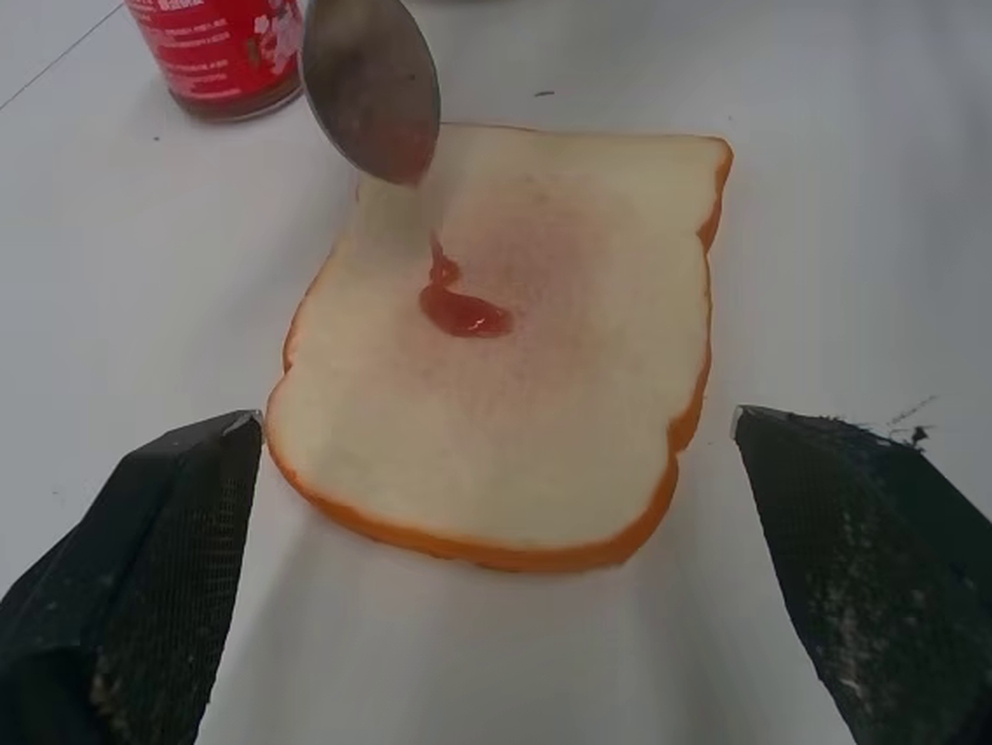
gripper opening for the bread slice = 0.100 m
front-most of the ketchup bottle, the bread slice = The bread slice
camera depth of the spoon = 0.157 m
